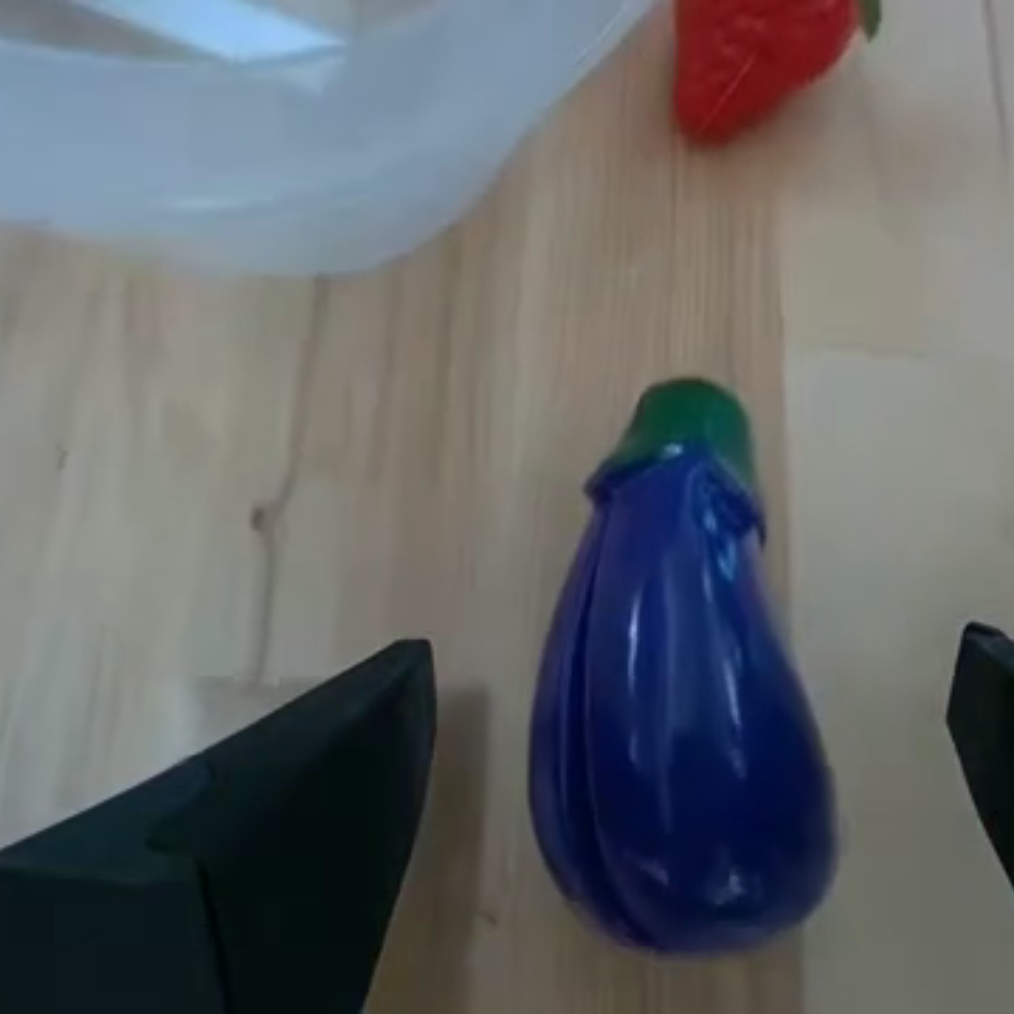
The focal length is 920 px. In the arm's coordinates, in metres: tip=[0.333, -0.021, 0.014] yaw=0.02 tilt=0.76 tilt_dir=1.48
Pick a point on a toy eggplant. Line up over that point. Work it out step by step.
Toy eggplant: at (685, 829)
Going straight down, the gripper lands at: (687, 675)
Gap right in the image ≈ -0.002 m
Gap up in the image ≈ -0.019 m
Image right, in the arm's axes = (cos(yaw), sin(yaw)) = (cos(0.02), sin(0.02)) = (1.000, 0.020)
Image up, in the arm's axes = (-sin(yaw), cos(yaw)) = (-0.020, 1.000)
Move = gap right · image right + gap up · image up = -0.002 · (1.000, 0.020) + (-0.019) · (-0.020, 1.000) = (-0.002, -0.019) m
New position = tip + move = (0.333, -0.021) + (-0.002, -0.019) = (0.331, -0.040) m
Distance to move = √((-0.002)² + (-0.019)²) = 0.019 m
Lined up to begin with (within 0.02 m)? 0.019 < 0.02, so yes
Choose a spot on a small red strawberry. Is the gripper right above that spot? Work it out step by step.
Small red strawberry: at (759, 46)
Going straight down, the gripper lands at: (687, 675)
Gap right in the image ≈ 0.015 m
Gap up in the image ≈ 0.102 m
Image right, in the arm's axes = (cos(yaw), sin(yaw)) = (cos(0.02), sin(0.02)) = (1.000, 0.020)
Image up, in the arm's axes = (-sin(yaw), cos(yaw)) = (-0.020, 1.000)
Move = gap right · image right + gap up · image up = 0.015 · (1.000, 0.020) + 0.102 · (-0.020, 1.000) = (0.013, 0.102) m
New position = tip + move = (0.333, -0.021) + (0.013, 0.102) = (0.346, 0.081) m
Distance to move = √(0.013² + 0.102²) = 0.103 m
Lined up (within 0.02 m)? 0.103 ≥ 0.02, so no
